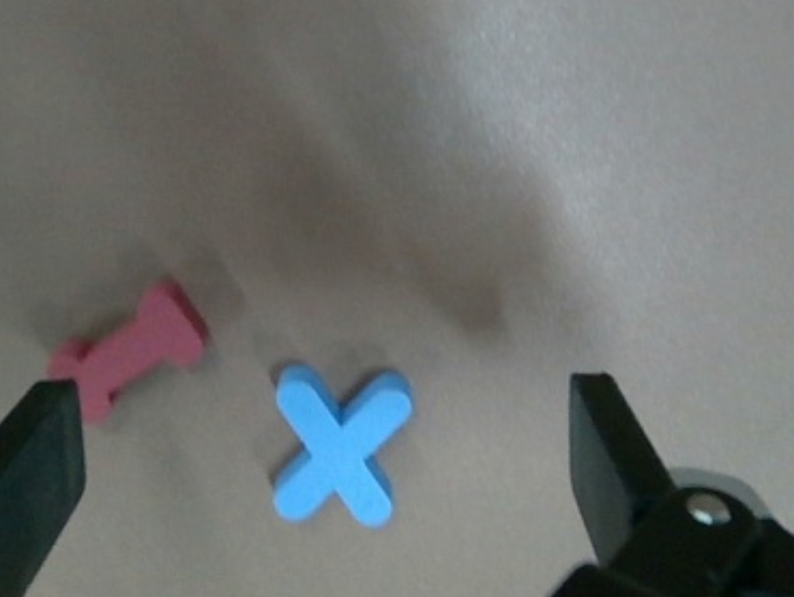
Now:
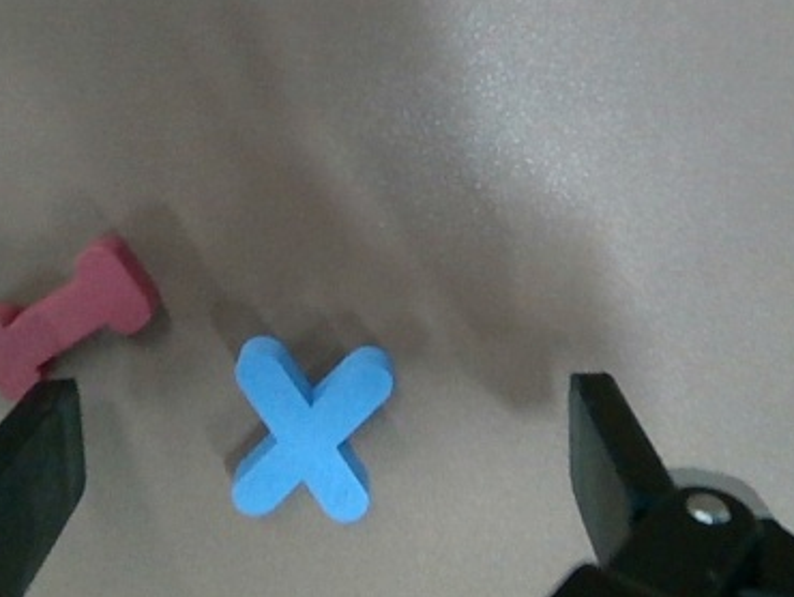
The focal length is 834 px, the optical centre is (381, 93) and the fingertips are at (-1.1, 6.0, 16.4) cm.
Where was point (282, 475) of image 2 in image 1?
[316, 486]
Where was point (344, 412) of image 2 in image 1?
[370, 431]
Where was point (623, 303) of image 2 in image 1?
[616, 297]
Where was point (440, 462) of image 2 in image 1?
[454, 474]
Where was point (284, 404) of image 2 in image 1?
[318, 424]
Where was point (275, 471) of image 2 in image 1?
[311, 482]
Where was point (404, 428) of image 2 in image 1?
[422, 443]
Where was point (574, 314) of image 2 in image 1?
[568, 308]
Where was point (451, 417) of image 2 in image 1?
[463, 431]
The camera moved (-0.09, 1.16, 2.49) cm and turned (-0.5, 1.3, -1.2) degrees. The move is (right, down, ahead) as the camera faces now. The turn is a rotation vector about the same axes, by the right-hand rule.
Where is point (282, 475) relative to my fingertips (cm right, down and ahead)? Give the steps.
In image 1: (316, 486)
Lens distortion: small
With the camera's turn undone = (316, 486) rotated by (0.5, -1.3, 1.2) degrees = (289, 476)
Parallax in x = 289 - 282 = 7 px, too small to triangulate
Depth by eye ≈ 15.2 cm
Right of the camera = (x - centre x) * depth / focal length = (282 - 381) * 15.2 / 834 = -1.8 cm
Down from the camera = (y - centre y) * depth / focal length = (475 - 93) * 15.2 / 834 = 7.0 cm
Offset = (right, down, depth) - fingertips = (-1.8, 7.0, 15.2) - (-1.1, 6.0, 16.4) = (-0.7, 1.0, -1.2) cm
Is that point where the fingertips would close? yes
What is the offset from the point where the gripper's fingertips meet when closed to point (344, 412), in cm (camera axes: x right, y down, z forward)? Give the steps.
In image 1: (370, 431)
Lens distortion: small
With the camera's turn undone = (370, 431) rotated by (0.5, -1.3, 1.2) degrees = (344, 422)
Parallax in y = 422 - 412 = 10 px
Pixels from centre = 422 - 93 = 329 px
Depth = (focal length * move down - pixels from centre * move ahead) / parallax = (834 * 1.16 - 329 * 2.49) / 10 = (967.44 - 819.21) / 10 = 148.23 / 10 = 14.8 cm
Right of the camera = (x - centre x) * depth / focal length = (344 - 381) * 14.8 / 834 = -0.7 cm
Down from the camera = (y - centre y) * depth / focal length = (412 - 93) * 14.8 / 834 = 5.7 cm
Offset = (right, down, depth) - fingertips = (-0.7, 5.7, 14.8) - (-1.1, 6.0, 16.4) = (0.4, -0.3, -1.6) cm
Is that point where the fingertips would close? yes
